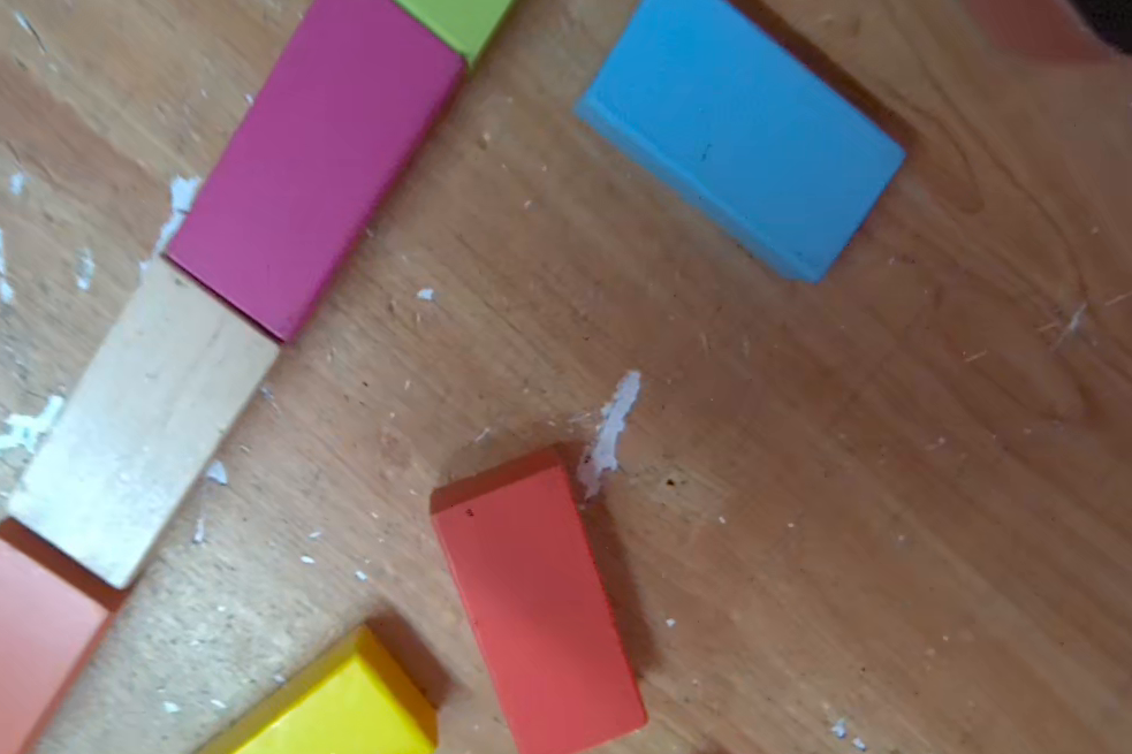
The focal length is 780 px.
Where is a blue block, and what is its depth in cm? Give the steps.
Position in the image: (707, 101)
Edges: (624, 36), (862, 221)
Span in pixels = sqrt((862 - 624)**2 + (221 - 36)**2) = 301 px
Real span ~ 5.8 cm
Distance from the camera = focal length * real span / span in pixels = 780 * 5.8 / 301 = 15.0 cm
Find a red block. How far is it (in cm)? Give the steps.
Position in the image: (508, 523)
Edges: (489, 472), (591, 747)
Span in pixels = sqrt((591 - 489)**2 + (747 - 472)**2) = 293 px
Real span ~ 6.3 cm
Distance from the camera = focal length * real span / span in pixels = 780 * 6.3 / 293 = 16.8 cm
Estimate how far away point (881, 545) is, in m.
0.181
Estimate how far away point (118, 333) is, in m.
0.153
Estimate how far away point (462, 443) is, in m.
0.175
